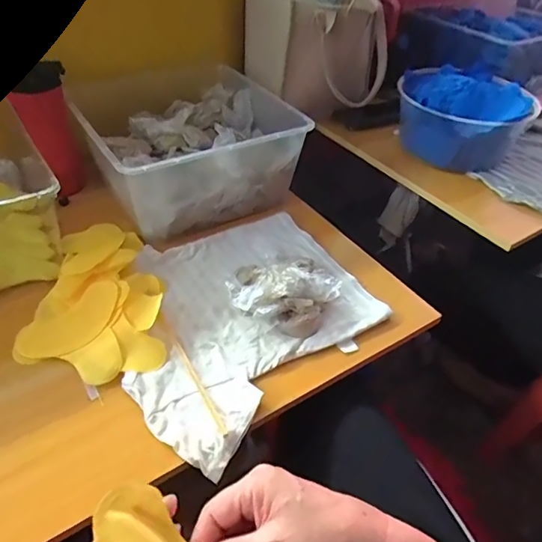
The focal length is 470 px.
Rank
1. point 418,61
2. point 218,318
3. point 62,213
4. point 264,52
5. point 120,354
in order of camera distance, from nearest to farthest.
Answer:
point 120,354
point 218,318
point 62,213
point 264,52
point 418,61

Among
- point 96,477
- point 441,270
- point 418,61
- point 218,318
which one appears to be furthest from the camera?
point 418,61

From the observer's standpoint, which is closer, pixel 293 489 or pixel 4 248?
pixel 293 489

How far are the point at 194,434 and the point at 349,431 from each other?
184 millimetres

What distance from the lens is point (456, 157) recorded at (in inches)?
30.78

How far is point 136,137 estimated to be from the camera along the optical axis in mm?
759

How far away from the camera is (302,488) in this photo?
0.316 meters

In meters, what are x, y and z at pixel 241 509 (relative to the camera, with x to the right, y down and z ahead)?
(-0.020, 0.159, 0.315)

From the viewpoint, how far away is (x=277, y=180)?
746 millimetres

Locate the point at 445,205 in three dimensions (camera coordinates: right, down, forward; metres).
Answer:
(0.268, -0.100, 0.723)

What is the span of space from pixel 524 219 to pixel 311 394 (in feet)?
1.448

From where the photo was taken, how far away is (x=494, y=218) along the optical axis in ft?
2.303

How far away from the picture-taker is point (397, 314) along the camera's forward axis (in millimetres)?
603

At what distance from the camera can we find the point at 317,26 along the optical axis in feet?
2.493

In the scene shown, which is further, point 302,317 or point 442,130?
point 442,130

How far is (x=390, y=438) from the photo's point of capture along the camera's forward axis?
0.531 metres

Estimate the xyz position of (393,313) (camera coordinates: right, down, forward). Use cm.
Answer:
(15.6, 5.4, 60.0)

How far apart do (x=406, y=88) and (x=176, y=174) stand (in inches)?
16.58

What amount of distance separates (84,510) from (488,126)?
72.8cm

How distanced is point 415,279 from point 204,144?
539 mm

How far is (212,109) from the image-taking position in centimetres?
83.9

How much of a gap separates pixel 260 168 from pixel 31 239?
34.3 centimetres

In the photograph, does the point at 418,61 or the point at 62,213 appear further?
the point at 418,61
